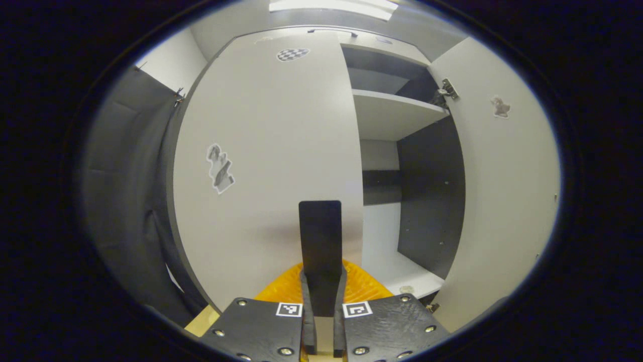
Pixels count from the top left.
What's the depth to the spot at pixel (449,123)? [cm] Answer: 25.3 cm.
What's the depth of the spot at pixel (193,142) in this frame? [cm] Answer: 19.2 cm.
Which sits closer to the camera, the spot at pixel (315,209) or the spot at pixel (207,228), in this frame? Answer: The spot at pixel (315,209).
Using depth, how far is the spot at pixel (449,123) from the spot at pixel (193,142)? [cm] Answer: 50.9 cm.
Compute the norm of the vector from the spot at pixel (382,155) to the spot at pixel (307,218). [cm] Answer: 45.6 cm.
How far away from the viewer does the spot at pixel (307,218) sit? [cm] Answer: 11.4 cm.
At what distance from the camera does the spot at pixel (382,155) appear? [cm] Answer: 49.5 cm.
What distance is the spot at pixel (438,249) from the camera at? [cm] Answer: 30.3 cm.
